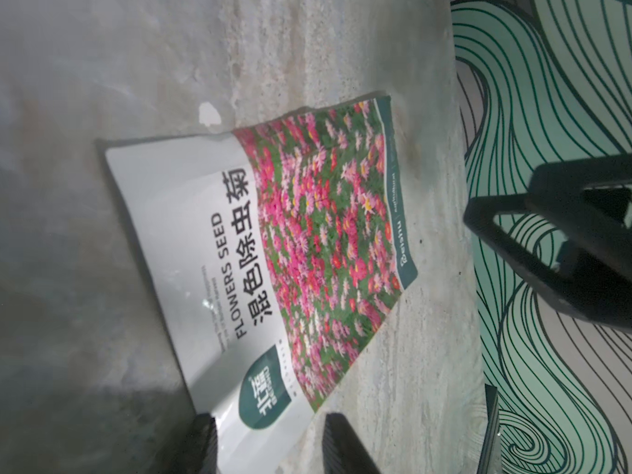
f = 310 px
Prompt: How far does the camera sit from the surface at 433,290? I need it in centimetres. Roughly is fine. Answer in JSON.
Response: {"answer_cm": 27}

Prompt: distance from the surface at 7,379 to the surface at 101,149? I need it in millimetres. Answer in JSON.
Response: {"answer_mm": 50}

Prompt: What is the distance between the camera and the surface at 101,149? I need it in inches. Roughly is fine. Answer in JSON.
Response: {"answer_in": 3}

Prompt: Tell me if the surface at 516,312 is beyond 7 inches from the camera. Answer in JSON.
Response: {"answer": true}

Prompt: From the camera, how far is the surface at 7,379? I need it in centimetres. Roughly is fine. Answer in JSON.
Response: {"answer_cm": 5}

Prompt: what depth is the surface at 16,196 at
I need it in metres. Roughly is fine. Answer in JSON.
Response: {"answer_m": 0.05}

